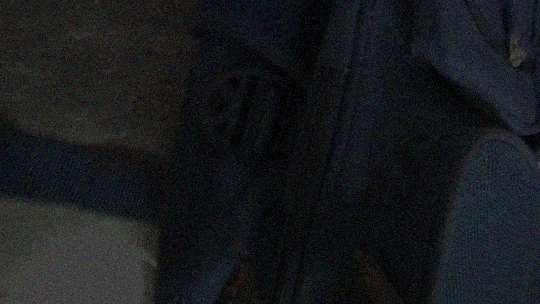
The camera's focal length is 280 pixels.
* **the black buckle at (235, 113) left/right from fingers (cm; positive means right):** -3
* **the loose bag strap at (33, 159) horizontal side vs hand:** left
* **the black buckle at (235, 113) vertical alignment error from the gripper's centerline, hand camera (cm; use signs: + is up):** 3
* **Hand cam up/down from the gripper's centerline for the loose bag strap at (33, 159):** up
